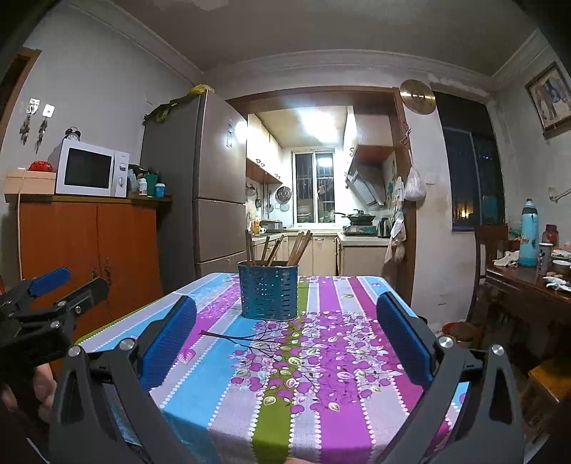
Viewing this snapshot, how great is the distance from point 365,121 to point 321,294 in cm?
177.0

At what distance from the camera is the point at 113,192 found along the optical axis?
31.70 inches

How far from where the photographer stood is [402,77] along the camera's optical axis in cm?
138.8

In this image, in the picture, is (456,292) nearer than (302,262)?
Yes

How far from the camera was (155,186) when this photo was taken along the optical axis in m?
1.045

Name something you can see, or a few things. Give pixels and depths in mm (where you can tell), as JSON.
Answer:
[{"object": "blue perforated utensil holder", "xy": [269, 294], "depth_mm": 516}, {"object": "cluttered side table", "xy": [528, 282]}]

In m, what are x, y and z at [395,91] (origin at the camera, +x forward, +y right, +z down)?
(1.412, 0.936, -1.246)

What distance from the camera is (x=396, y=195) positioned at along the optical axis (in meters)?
1.617

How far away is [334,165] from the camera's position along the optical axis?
378.2 centimetres

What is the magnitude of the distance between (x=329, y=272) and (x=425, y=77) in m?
2.968

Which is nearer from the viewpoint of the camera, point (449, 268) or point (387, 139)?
point (449, 268)

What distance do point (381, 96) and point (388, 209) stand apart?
120.6cm

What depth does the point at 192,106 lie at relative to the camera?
3.601 ft

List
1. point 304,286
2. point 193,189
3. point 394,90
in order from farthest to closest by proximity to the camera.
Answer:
1. point 394,90
2. point 193,189
3. point 304,286

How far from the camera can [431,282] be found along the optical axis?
1467mm

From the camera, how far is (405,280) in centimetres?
161.2

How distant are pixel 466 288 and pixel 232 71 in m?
2.973

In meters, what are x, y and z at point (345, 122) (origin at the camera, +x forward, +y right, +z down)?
(2.687, 0.822, -1.576)
